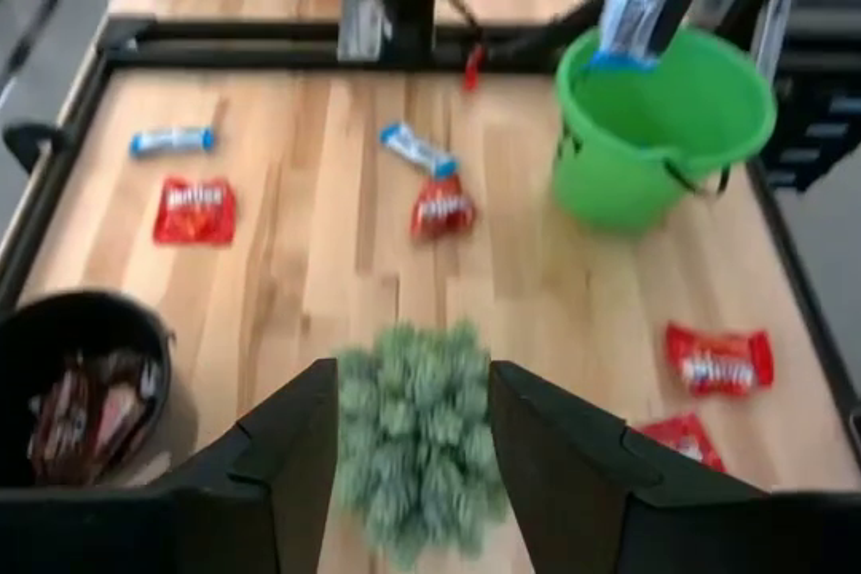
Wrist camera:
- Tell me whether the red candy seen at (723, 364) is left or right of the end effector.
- From what I can see, right.
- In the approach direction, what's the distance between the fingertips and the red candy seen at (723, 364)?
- Roughly 0.28 meters ahead of the tips.
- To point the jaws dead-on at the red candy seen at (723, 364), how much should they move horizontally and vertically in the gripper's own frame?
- Move the gripper 0.28 meters right and 0.15 meters down.
